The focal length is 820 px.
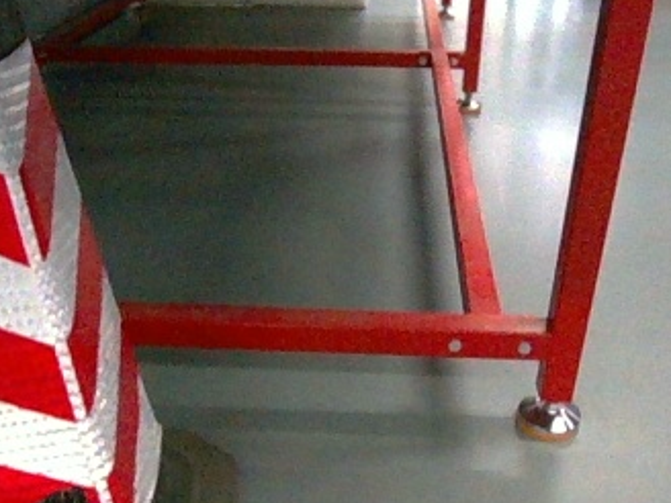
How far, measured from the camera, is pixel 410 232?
5.071 ft

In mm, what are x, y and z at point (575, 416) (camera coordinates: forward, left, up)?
(1003, -299, -206)

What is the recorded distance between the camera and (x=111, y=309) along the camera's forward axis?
2.436ft

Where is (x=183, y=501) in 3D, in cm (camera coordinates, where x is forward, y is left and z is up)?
(84.0, 16.1, -26.4)

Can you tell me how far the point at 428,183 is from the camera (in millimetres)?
1768

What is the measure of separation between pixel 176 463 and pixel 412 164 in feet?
3.70

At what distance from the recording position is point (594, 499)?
2.950ft

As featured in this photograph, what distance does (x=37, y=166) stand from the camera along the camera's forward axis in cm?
60.4

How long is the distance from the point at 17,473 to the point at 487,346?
21.04 inches

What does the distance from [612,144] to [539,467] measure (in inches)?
15.10

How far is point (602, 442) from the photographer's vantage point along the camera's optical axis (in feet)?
3.25

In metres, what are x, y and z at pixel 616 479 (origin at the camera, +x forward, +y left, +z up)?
(0.928, -0.327, -0.266)

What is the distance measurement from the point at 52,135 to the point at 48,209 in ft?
0.20

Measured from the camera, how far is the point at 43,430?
0.63 meters

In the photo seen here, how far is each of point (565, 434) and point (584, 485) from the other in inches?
3.28

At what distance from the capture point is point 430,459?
0.96 meters

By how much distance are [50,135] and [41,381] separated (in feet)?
0.62

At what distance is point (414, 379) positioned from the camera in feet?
3.64
